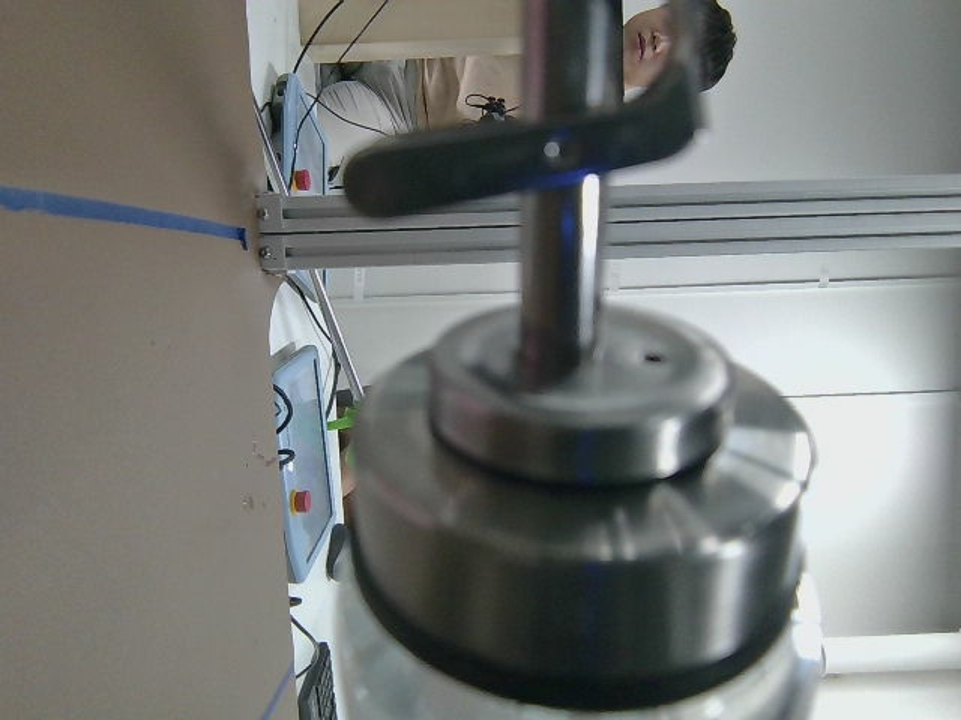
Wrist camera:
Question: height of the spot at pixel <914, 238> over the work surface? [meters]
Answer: Measured up from the work surface, the spot at pixel <914, 238> is at 0.555 meters.

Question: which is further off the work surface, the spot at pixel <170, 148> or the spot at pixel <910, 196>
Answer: Of the spot at pixel <170, 148> and the spot at pixel <910, 196>, the spot at pixel <910, 196> is higher.

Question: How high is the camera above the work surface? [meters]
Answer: The lens's height over the work surface is 0.202 meters.

